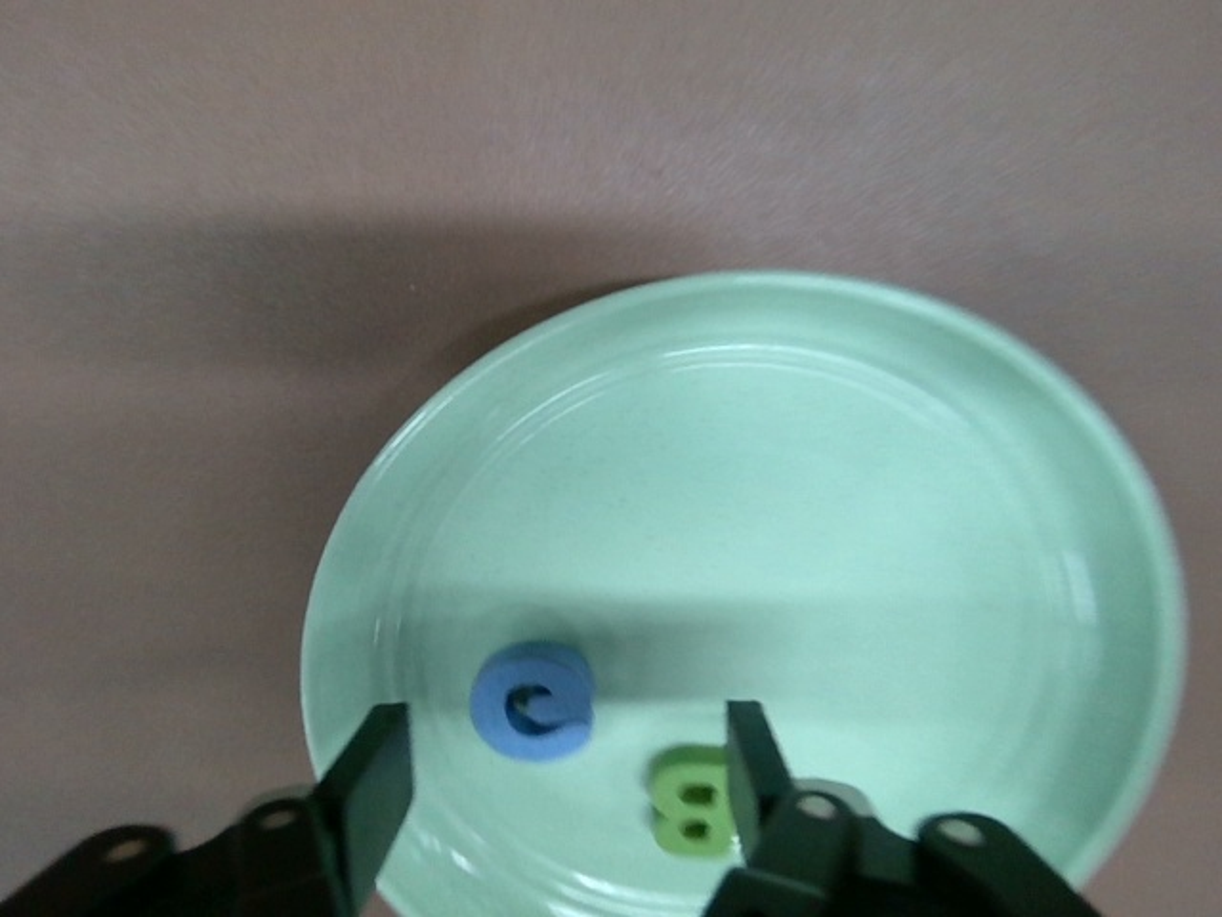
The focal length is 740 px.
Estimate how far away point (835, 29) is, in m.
0.150
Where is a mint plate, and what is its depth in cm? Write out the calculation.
Location: (917, 497)
Edges: (304, 625), (1176, 560)
Span in the image = √((1176 - 304)² + (625 - 560)²) = 874 px
True span ≈ 18.9 cm
Distance from the camera = focal length · true span / span in the image = 740 · 18.9 / 874 = 16.0 cm
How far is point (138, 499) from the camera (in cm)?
17.7
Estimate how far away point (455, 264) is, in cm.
16.3
